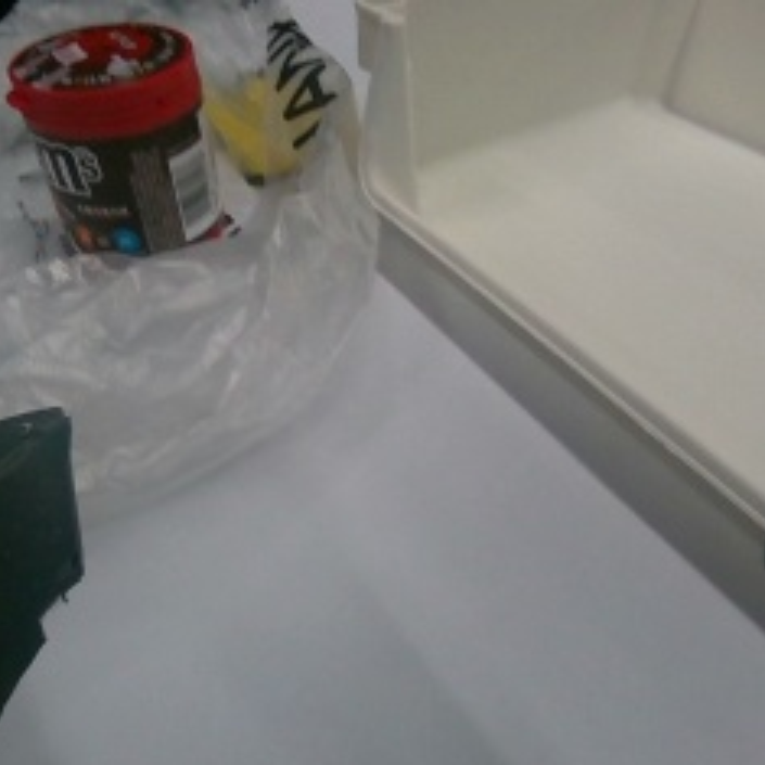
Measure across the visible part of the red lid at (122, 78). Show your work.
True span ≈ 6.2 cm
Edges: (10, 92), (198, 70)
Apparent span = sqrt((198 - 10)^2 + (92 - 70)^2) = 189 px
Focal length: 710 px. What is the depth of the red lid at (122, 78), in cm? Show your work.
Distance = focal length * true span / apparent span = 710 * 6.2 / 189 = 23.3 cm
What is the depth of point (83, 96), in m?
0.227
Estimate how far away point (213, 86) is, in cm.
36.1
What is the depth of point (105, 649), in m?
0.174
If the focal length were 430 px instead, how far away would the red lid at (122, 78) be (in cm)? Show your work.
Distance = focal length * true span / apparent span = 430 * 6.2 / 189 = 14.1 cm
